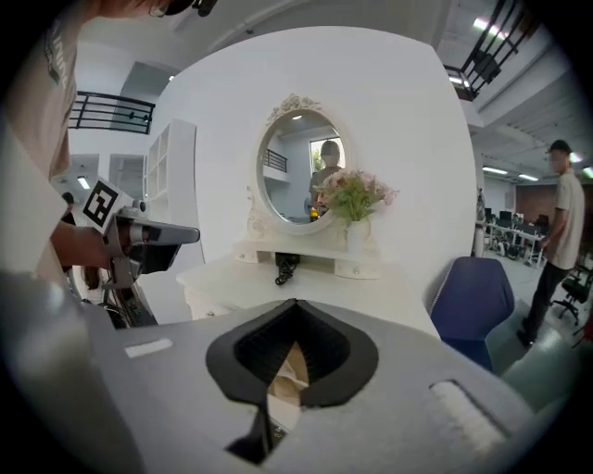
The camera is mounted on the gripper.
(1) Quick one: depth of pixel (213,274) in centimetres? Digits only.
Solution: 58
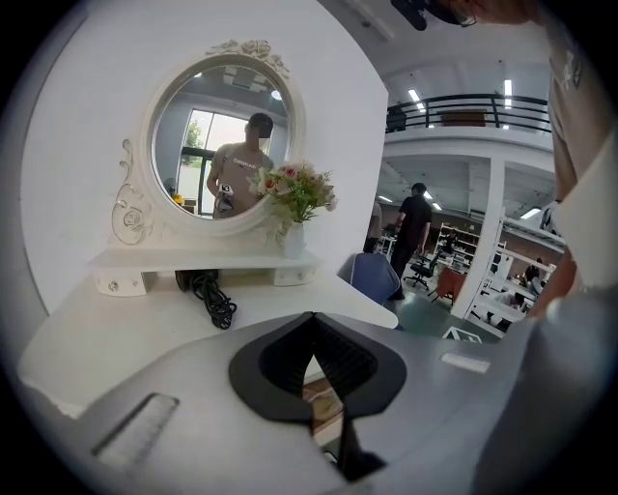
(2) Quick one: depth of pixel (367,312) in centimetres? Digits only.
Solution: 41
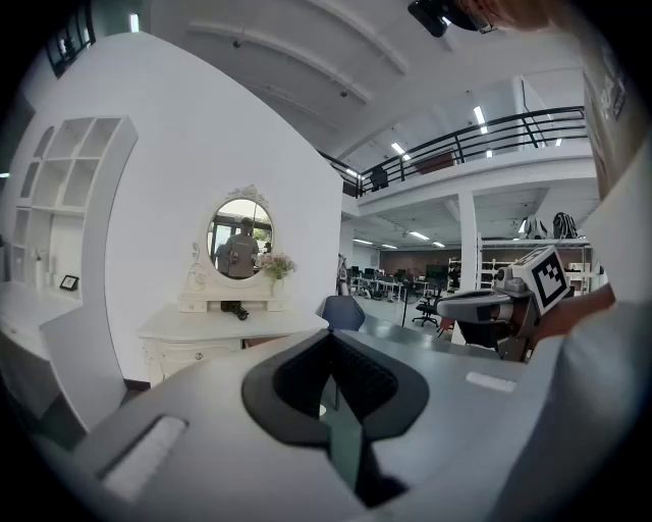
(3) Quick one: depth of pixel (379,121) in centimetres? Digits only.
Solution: 319
